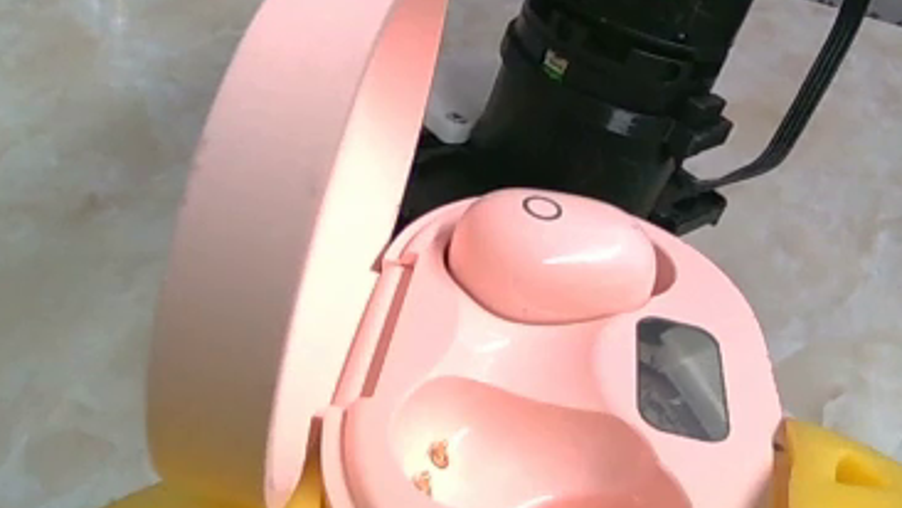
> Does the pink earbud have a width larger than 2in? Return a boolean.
False
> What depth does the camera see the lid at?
Around 2.5in.
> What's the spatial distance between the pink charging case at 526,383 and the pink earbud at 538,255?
Around 0.5in.
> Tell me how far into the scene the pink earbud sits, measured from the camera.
Around 3.7in.
